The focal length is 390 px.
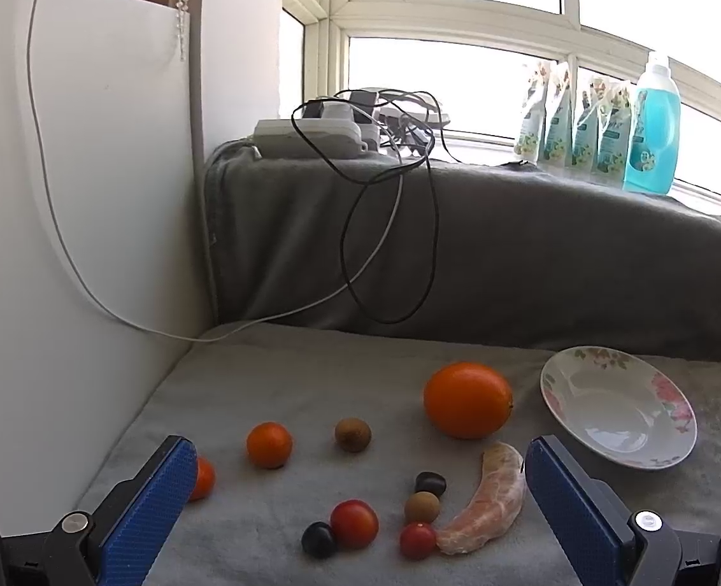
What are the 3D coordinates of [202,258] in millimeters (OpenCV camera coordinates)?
(-195, -45, 459)

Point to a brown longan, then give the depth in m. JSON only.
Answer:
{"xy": [422, 507], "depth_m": 0.234}

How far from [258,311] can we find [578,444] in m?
0.394

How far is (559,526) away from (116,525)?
0.103 m

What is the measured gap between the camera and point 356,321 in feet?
1.557

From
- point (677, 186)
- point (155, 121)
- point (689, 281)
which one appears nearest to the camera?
point (155, 121)

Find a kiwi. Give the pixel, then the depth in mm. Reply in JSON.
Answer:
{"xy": [352, 435], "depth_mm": 296}

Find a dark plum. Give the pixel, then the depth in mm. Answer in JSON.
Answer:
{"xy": [319, 540], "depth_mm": 209}

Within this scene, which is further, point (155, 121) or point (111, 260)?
point (155, 121)

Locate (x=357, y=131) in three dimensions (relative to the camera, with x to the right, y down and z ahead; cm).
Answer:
(-0.3, -18.7, 42.6)

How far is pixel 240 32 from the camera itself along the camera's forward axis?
450 millimetres

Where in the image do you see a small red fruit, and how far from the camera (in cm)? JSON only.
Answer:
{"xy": [418, 540], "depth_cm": 21.3}

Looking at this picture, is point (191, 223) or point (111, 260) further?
point (191, 223)

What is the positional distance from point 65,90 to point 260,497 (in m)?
0.344

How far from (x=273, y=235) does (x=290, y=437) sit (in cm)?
23.4

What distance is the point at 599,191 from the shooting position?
15.05 inches

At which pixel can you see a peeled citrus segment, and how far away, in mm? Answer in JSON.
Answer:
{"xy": [488, 500], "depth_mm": 239}

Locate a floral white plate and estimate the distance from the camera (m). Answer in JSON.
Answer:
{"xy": [618, 406], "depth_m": 0.334}

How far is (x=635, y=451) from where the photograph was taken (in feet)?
0.898

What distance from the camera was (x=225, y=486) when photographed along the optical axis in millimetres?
260

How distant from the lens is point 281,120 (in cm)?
42.5

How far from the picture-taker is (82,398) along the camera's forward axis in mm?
251

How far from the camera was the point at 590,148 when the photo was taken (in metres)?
0.693
